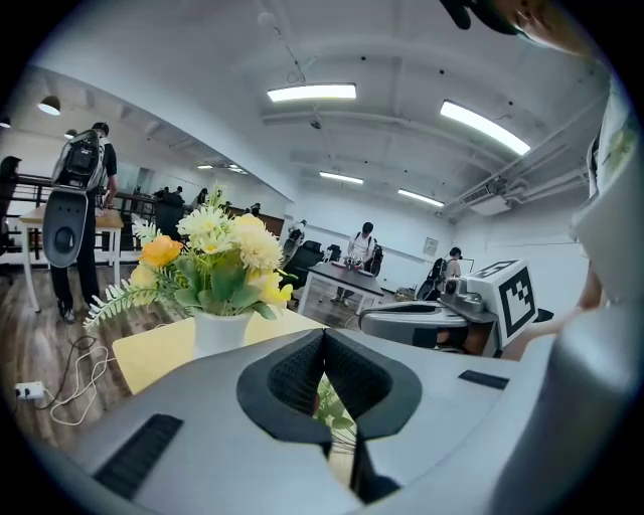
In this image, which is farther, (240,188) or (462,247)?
(240,188)

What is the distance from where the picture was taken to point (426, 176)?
3594mm

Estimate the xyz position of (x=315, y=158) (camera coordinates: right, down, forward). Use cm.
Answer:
(-27.2, -310.9, 448.1)

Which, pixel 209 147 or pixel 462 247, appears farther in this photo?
pixel 462 247

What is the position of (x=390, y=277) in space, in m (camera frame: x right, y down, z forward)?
(2.396, 0.827, 5.169)

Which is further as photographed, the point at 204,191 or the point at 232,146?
the point at 204,191

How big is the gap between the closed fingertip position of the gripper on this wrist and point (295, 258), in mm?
2465

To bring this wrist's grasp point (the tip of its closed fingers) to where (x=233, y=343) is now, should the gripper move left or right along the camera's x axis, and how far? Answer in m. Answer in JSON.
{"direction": "left", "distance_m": 0.139}

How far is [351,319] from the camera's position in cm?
263.7

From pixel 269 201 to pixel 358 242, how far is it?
4396 mm

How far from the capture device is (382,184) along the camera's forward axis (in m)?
4.866

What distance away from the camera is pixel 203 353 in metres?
0.167

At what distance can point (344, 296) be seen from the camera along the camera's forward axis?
10.878 feet

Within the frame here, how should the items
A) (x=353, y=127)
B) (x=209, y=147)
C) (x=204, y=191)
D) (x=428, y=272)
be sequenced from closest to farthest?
(x=209, y=147) < (x=353, y=127) < (x=204, y=191) < (x=428, y=272)

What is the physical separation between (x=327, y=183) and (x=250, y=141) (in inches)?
130.44

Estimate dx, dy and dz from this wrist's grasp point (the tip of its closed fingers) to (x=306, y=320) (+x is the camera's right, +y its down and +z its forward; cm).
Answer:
(-8.9, 25.5, 56.3)

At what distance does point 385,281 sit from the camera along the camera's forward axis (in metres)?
5.198

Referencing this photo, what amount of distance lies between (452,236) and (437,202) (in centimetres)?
210.2

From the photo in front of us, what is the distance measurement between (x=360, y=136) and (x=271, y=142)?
8.164 ft

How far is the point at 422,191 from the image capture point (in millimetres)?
4369

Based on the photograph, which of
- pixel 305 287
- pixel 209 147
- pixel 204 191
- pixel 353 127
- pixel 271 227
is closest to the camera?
pixel 305 287

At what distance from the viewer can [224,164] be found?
4915 mm

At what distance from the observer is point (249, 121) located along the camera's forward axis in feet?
8.839

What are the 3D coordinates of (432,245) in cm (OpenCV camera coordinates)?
(395.1, -29.6, 489.6)

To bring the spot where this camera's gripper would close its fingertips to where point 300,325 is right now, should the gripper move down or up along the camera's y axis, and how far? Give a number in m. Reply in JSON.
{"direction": "down", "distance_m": 0.255}

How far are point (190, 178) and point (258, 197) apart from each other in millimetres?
3337

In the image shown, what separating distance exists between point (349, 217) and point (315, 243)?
10.777ft
